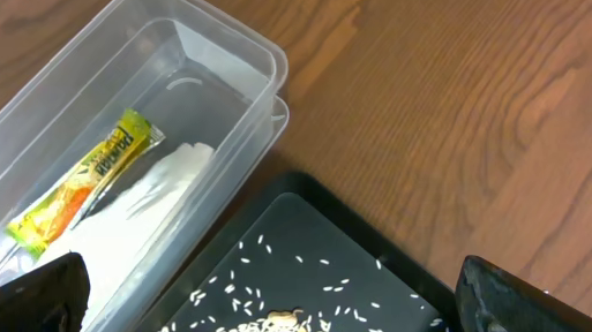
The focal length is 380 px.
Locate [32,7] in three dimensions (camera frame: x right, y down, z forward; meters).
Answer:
(-0.273, -0.165, 0.360)

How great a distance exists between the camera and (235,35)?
0.25 m

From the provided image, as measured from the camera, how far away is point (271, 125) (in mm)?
304

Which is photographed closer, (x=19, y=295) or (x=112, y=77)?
(x=19, y=295)

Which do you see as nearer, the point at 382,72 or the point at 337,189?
the point at 337,189

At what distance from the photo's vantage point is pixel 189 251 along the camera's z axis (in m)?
0.29

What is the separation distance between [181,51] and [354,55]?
0.16m

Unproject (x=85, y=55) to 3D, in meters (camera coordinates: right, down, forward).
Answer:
(-0.148, -0.078, 0.249)

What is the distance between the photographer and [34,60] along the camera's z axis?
343mm

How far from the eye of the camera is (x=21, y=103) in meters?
0.23

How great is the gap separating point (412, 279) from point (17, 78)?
1.303 ft

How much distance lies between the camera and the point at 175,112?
329 mm

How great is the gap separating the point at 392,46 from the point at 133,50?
0.23 m

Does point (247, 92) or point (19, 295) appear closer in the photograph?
point (19, 295)

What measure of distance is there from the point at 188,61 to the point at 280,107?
0.10 m

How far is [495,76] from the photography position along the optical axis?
13.77 inches

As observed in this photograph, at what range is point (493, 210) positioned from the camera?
0.32 meters
